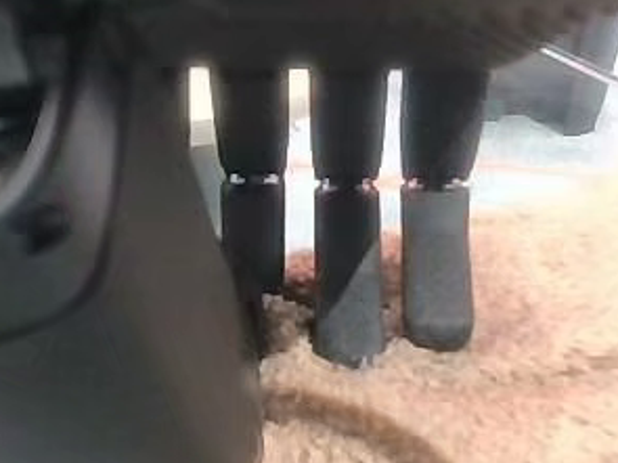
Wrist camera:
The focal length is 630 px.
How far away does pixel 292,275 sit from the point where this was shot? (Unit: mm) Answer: Maybe 148 millimetres.
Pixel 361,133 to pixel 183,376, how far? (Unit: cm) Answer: Estimated: 7 centimetres.
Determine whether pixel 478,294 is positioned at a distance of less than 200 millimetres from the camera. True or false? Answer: True.
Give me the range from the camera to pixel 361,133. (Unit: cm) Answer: About 13 centimetres from the camera.
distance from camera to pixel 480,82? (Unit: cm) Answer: Depth: 12 centimetres.
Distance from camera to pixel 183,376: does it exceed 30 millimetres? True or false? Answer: True.
